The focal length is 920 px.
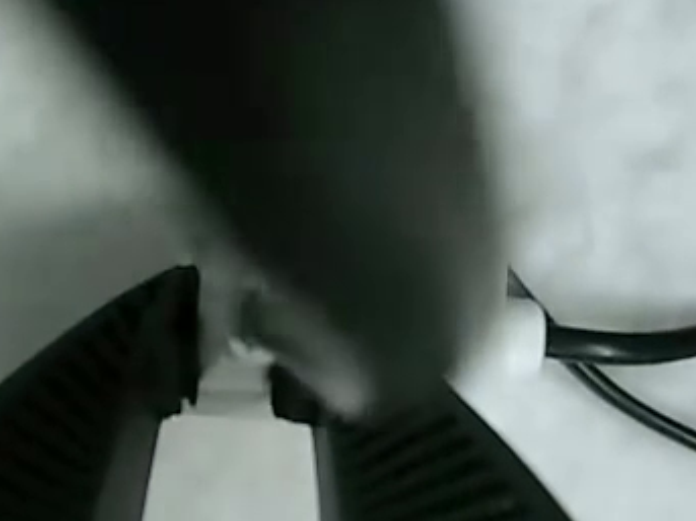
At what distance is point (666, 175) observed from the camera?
0.166 metres

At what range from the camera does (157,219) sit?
0.472 ft

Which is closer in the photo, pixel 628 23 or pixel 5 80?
pixel 5 80

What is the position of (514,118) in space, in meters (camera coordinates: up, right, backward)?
(0.024, 0.029, -0.161)

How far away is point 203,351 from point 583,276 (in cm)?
6.8

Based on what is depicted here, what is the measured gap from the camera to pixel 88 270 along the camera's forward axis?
0.141 metres

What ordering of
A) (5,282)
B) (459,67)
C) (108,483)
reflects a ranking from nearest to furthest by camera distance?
1. (108,483)
2. (5,282)
3. (459,67)

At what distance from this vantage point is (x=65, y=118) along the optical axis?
142 mm

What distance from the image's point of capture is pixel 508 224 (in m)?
0.158

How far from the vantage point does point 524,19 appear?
0.163 meters

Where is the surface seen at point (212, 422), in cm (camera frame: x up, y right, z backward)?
(-2.5, -2.1, -14.3)

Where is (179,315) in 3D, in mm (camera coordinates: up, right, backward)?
(-7, -22, -122)

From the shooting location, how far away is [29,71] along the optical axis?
0.142m

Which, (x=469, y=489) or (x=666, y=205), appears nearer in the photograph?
(x=469, y=489)

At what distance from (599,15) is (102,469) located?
0.120m

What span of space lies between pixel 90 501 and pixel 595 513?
0.094 metres

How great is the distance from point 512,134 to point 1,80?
0.086m

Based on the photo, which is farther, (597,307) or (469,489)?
(597,307)

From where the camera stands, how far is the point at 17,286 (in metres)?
0.138

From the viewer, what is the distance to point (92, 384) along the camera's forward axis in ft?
0.349

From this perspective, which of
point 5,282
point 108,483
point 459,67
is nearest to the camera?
point 108,483

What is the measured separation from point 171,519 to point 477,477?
0.061m
